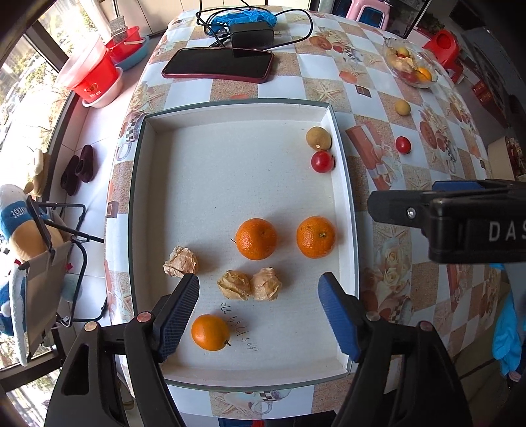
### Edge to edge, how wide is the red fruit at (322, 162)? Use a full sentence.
The real-world width of the red fruit at (322, 162) is close to 2.3 cm.

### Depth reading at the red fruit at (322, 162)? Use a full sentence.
From where the picture was taken, the red fruit at (322, 162) is about 18.1 cm away.

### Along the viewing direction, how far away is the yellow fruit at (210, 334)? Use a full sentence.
The photo places the yellow fruit at (210, 334) at a depth of 14.9 cm.

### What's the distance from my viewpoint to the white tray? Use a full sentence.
Seen from the camera, the white tray lies at a depth of 19.5 cm.

